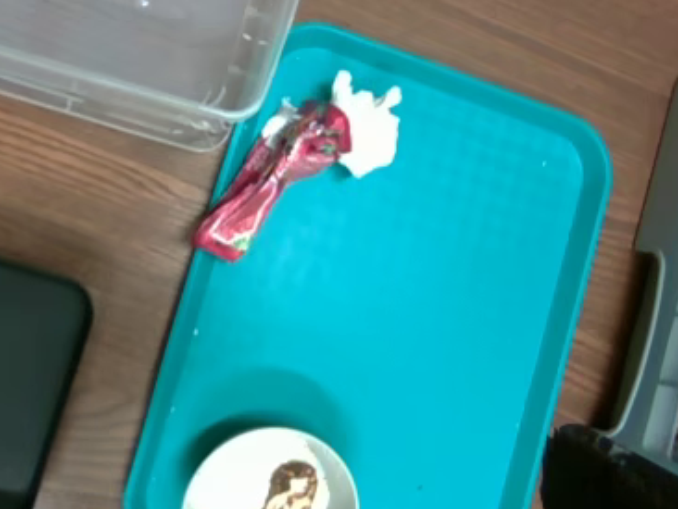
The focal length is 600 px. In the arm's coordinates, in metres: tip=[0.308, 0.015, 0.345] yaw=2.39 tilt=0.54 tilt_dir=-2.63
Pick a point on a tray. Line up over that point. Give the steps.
Tray: pixel (378, 334)
Spot straight below the gripper: (171, 306)
Offset right in the picture ~ 0.159 m
Offset up in the picture ~ -0.021 m
Picture right, in the arm's axes = (cos(yaw), sin(yaw)) = (cos(2.39), sin(2.39)) = (-0.731, 0.683)
Picture up, in the arm's axes = (-sin(yaw), cos(yaw)) = (-0.683, -0.731)
Move = offset right * picture right + offset up * picture up = 0.159 * (-0.731, 0.683) + (-0.021) * (-0.683, -0.731) = (-0.102, 0.124) m
New position = tip + move = (0.308, 0.015) + (-0.102, 0.124) = (0.206, 0.139) m
Length of the move = sqrt((-0.102)**2 + 0.124**2) = 0.161 m
Lined up before the move (within 0.02 m)? 0.161 >= 0.02, so no
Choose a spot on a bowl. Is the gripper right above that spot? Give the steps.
Bowl: pixel (226, 493)
Spot straight below the gripper: (171, 306)
Offset right in the picture ~ 0.041 m
Offset up in the picture ~ -0.132 m
Picture right, in the arm's axes = (cos(yaw), sin(yaw)) = (cos(2.39), sin(2.39)) = (-0.731, 0.683)
Picture up, in the arm's axes = (-sin(yaw), cos(yaw)) = (-0.683, -0.731)
Move = offset right * picture right + offset up * picture up = 0.041 * (-0.731, 0.683) + (-0.132) * (-0.683, -0.731) = (0.060, 0.124) m
New position = tip + move = (0.308, 0.015) + (0.060, 0.124) = (0.368, 0.139) m
Length of the move = sqrt(0.060**2 + 0.124**2) = 0.138 m
Lined up (within 0.02 m)? 0.138 >= 0.02, so no
